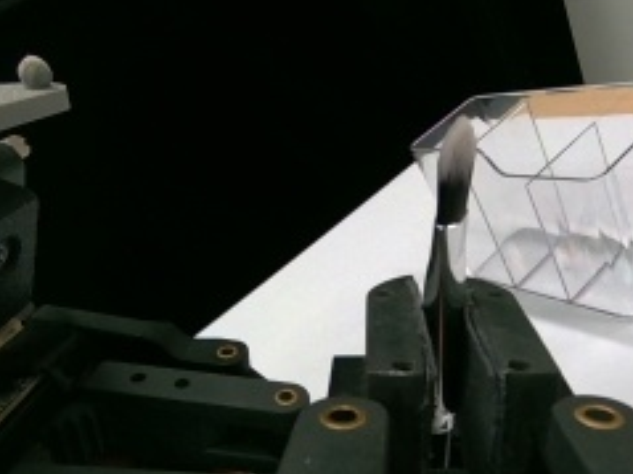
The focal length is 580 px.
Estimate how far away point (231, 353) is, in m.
0.14
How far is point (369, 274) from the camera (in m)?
0.46
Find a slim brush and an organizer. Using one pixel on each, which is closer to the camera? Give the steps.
Slim brush: at (443, 292), depth ≈ 9.6 cm
Organizer: at (578, 239), depth ≈ 28.0 cm
Compare the depths: 9.6 < 28.0
Closer: slim brush
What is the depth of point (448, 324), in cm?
9.7
